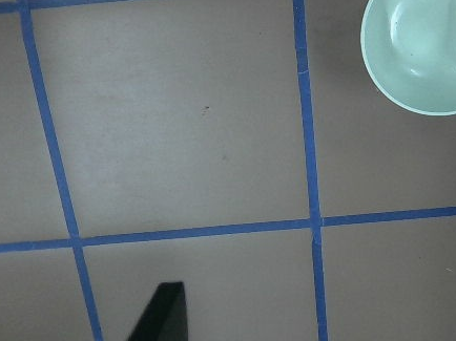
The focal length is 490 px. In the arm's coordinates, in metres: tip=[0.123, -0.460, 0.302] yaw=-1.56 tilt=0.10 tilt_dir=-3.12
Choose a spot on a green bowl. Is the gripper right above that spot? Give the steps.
Green bowl: pixel (446, 24)
Where the gripper would land: (307, 108)
Error right in the picture ≈ 0.124 m
Error up in the picture ≈ 0.076 m
Picture right, in the arm's axes = (cos(yaw), sin(yaw)) = (cos(-1.56), sin(-1.56)) = (0.011, -1.000)
Picture up, in the arm's axes = (-sin(yaw), cos(yaw)) = (1.000, 0.011)
Move = error right * picture right + error up * picture up = 0.124 * (0.011, -1.000) + 0.076 * (1.000, 0.011) = (0.077, -0.123) m
Goal = tip + move = (0.123, -0.460) + (0.077, -0.123) = (0.200, -0.583) m
Length of the move = sqrt(0.077^2 + (-0.123)^2) = 0.145 m
Lined up (within 0.02 m)? 0.145 >= 0.02, so no
